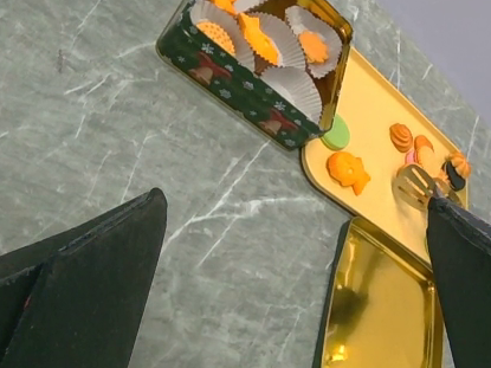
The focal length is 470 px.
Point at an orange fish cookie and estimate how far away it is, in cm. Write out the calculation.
Pixel: (344, 166)
Edge pixels: (339, 183), (357, 157)
Size in the image = √((357 − 339)² + (183 − 157)²) = 32 px
Actual size ≈ 3.7 cm
Depth = focal length × actual size / size in the image = 470 × 3.7 / 32 = 54.3 cm
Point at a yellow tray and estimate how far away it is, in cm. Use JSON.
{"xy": [370, 103], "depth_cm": 61.1}
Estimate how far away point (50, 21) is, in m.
0.343
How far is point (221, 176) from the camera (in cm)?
40.6
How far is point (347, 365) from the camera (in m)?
0.431
